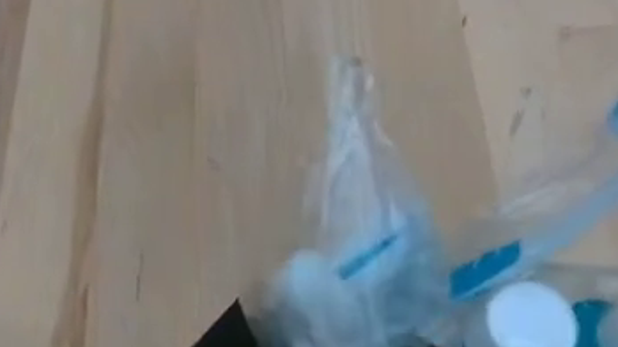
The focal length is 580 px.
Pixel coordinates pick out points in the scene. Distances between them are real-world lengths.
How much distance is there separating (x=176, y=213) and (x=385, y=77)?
0.408ft

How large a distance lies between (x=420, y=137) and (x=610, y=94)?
96 millimetres

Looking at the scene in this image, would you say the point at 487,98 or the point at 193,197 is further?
the point at 487,98

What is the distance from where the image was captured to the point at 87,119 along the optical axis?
10.80 inches

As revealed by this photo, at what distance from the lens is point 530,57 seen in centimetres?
30.4

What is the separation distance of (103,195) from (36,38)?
0.104 m

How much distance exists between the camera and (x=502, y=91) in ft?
0.967

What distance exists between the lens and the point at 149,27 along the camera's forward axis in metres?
0.301

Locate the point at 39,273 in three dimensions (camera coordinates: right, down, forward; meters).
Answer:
(-0.120, 0.045, 0.240)

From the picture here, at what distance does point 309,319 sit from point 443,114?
0.224 meters

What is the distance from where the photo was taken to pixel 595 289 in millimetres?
254

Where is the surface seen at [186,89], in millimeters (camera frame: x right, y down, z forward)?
(-62, -42, 285)

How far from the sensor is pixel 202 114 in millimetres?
280

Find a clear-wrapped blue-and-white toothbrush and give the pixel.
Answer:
(340, 300)

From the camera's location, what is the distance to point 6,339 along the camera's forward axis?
226 mm

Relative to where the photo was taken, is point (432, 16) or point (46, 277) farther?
point (432, 16)

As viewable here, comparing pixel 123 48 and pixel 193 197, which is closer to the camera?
pixel 193 197

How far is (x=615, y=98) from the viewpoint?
296 mm
